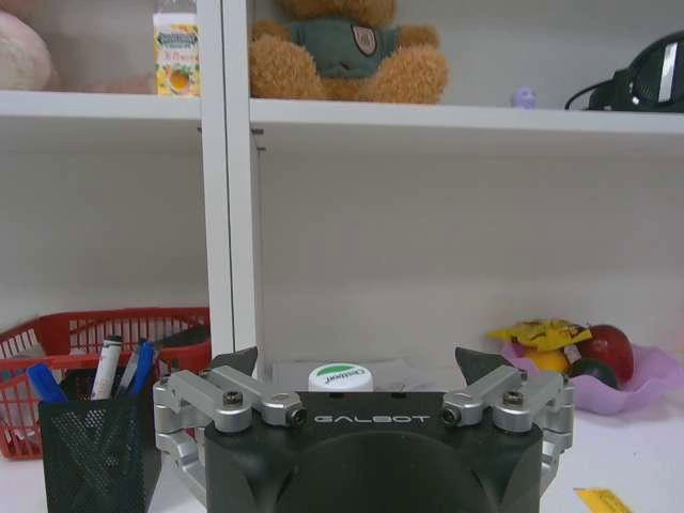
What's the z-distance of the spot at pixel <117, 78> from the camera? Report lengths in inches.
Roughly 21.1 in from the viewpoint.
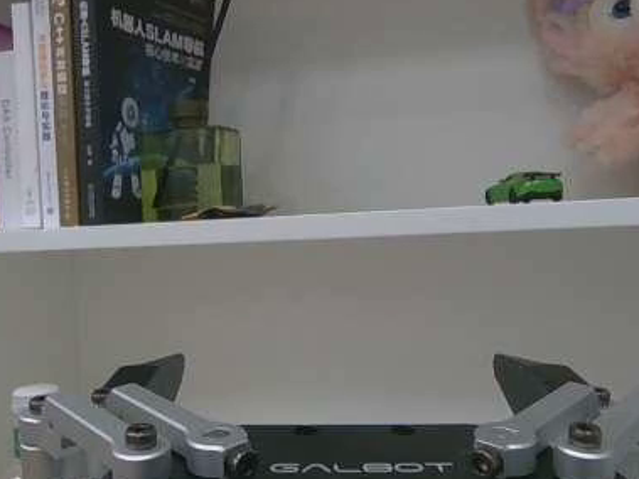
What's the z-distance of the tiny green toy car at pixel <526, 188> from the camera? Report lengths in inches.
Roughly 19.8 in from the viewpoint.
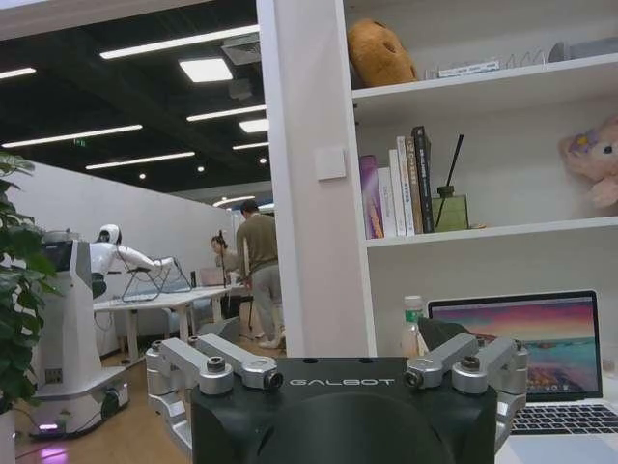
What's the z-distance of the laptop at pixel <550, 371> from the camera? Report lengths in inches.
Roughly 27.9 in from the viewpoint.
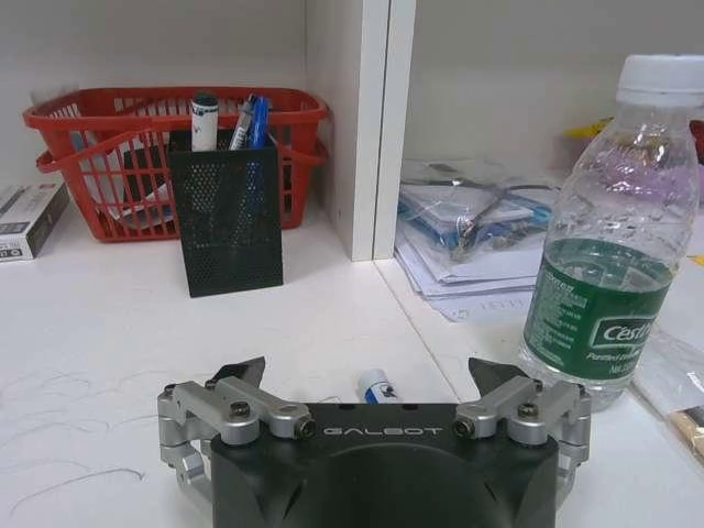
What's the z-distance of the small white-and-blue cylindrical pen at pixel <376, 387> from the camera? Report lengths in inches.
Roughly 9.0 in from the viewpoint.
